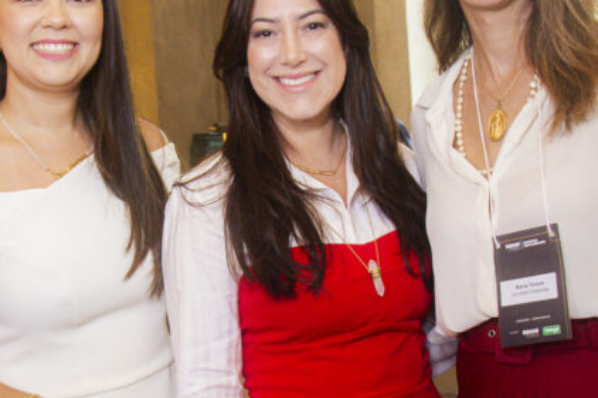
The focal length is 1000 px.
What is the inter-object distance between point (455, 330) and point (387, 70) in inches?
242

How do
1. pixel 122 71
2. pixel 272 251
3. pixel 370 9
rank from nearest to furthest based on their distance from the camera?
pixel 272 251, pixel 122 71, pixel 370 9

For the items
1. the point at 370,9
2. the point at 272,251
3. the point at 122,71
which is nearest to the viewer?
the point at 272,251

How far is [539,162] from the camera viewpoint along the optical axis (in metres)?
1.50

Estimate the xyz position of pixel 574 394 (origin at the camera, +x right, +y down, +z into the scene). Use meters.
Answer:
(0.38, 0.27, 1.48)

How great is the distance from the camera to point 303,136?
1670mm

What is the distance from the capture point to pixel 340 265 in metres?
1.55

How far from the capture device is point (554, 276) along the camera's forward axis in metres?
1.44

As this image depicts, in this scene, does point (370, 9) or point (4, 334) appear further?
point (370, 9)

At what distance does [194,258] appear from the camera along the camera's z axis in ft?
4.93

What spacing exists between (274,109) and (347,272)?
1.01 ft

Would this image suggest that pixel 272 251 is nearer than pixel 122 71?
Yes

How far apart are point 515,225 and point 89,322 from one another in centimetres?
66

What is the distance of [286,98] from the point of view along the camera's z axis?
1577 millimetres

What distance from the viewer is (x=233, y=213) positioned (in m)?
1.52

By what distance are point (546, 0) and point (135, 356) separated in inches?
33.0

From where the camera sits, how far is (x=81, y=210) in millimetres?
1602

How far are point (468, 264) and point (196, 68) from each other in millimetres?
8339

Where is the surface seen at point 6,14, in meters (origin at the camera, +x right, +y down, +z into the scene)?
(-0.49, -0.31, 1.62)

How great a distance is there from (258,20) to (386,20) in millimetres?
6106

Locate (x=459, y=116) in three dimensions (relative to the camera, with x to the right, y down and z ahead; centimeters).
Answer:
(25, -13, 164)

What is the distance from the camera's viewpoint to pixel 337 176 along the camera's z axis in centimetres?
167

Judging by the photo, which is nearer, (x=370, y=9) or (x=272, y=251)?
(x=272, y=251)
